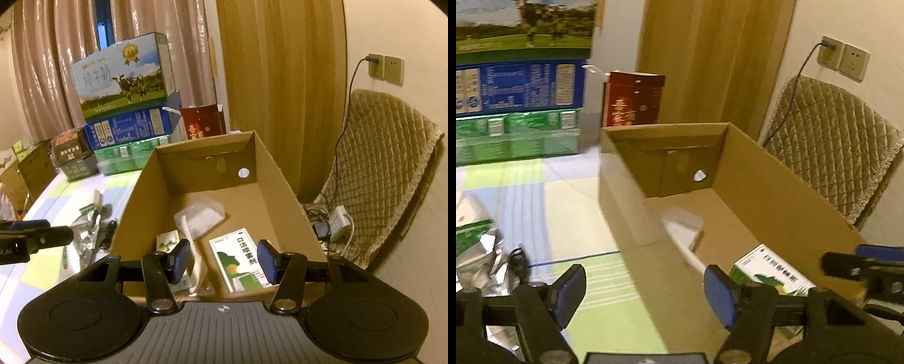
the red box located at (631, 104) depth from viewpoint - 52.5 cm
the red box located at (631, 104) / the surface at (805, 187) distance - 32.3 cm
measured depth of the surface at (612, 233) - 40.6 cm
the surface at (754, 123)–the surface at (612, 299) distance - 86.2 cm
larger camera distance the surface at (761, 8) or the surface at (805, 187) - the surface at (761, 8)
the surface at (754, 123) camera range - 104.0 cm
